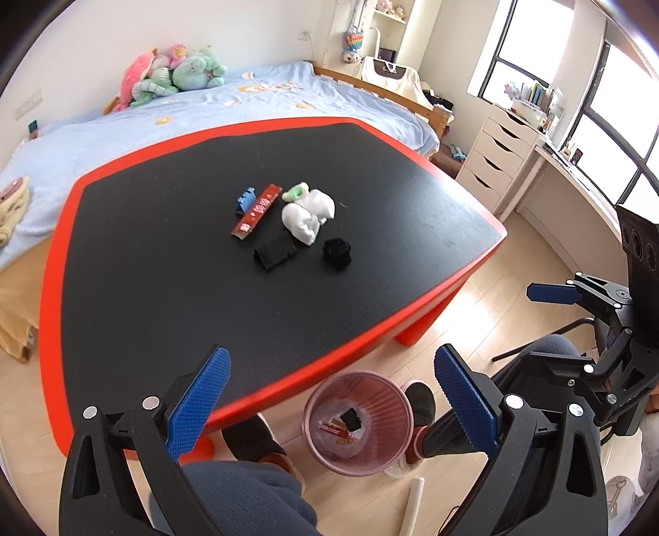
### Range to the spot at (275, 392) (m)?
0.178 metres

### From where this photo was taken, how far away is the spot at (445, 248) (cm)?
31.9 centimetres

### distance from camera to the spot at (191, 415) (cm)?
7.1 centimetres

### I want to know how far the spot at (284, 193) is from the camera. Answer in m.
0.304 metres

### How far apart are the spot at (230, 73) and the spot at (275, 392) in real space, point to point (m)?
1.653 metres

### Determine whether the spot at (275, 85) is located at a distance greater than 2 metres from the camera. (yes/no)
No

